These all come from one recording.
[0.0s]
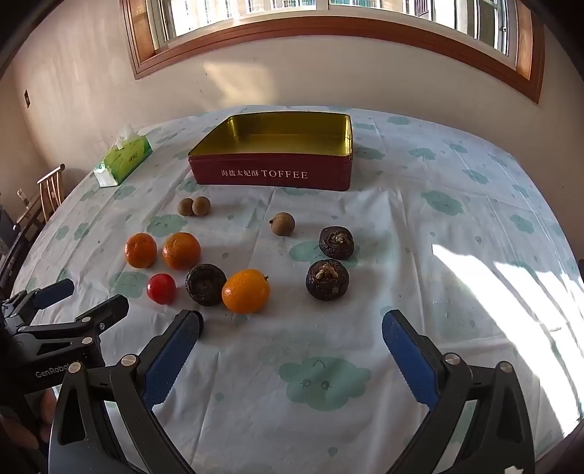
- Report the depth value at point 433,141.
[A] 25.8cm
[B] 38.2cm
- B
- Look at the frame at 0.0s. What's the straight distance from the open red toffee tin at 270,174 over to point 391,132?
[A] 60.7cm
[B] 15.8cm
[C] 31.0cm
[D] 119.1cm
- C
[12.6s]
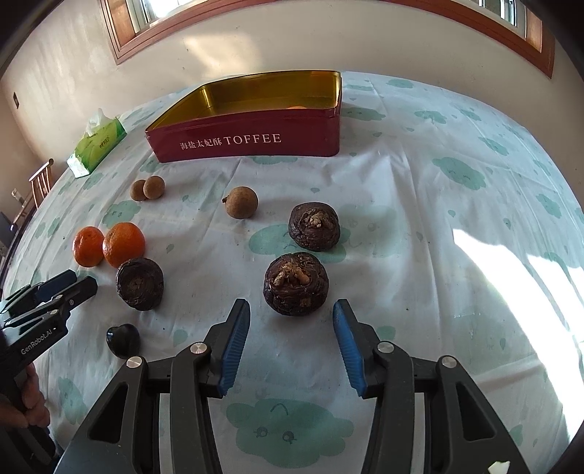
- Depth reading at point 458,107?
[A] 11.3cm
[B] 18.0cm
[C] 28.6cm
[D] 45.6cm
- C
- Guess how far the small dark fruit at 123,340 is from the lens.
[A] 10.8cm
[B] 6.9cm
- A
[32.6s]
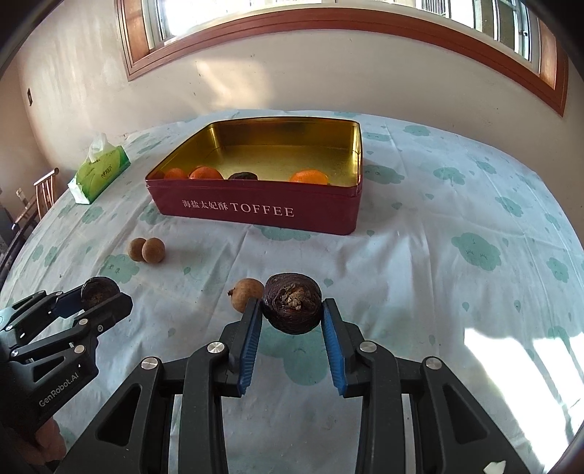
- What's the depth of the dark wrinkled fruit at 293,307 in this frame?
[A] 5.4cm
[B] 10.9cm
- B
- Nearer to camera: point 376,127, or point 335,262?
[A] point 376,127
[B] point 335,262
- B
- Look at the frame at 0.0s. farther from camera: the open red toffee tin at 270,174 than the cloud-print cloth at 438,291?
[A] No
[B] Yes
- B
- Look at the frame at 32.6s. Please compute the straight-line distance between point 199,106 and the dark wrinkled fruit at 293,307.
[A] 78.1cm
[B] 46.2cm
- A
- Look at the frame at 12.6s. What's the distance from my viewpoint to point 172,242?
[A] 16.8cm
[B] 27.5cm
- A
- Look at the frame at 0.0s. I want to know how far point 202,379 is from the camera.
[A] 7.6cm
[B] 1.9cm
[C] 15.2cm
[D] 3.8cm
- C
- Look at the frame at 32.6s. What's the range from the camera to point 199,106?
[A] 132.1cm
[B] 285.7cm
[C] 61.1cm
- C
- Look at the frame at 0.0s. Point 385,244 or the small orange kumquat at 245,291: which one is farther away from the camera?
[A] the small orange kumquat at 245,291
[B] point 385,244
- B
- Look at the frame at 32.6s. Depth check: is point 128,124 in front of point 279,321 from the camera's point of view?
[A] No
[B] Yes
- A
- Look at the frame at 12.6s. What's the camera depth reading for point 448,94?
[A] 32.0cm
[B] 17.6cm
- A
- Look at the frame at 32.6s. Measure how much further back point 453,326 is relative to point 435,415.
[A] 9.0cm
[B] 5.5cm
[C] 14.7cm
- A
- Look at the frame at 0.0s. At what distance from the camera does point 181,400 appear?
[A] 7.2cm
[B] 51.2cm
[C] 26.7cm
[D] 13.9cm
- D
